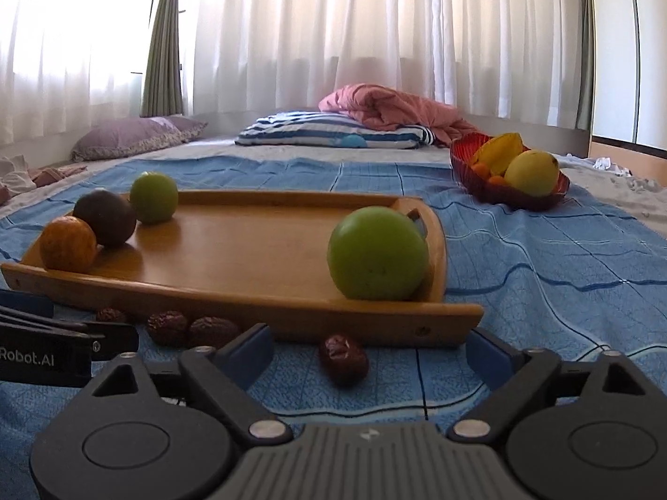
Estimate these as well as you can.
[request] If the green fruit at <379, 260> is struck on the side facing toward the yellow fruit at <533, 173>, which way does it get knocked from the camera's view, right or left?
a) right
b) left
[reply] b
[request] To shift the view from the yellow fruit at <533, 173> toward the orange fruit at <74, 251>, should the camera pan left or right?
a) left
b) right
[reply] a
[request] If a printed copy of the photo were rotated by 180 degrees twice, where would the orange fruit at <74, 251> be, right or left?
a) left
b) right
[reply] a
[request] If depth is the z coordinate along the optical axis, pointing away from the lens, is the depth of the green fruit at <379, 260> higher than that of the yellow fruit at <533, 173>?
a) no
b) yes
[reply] a
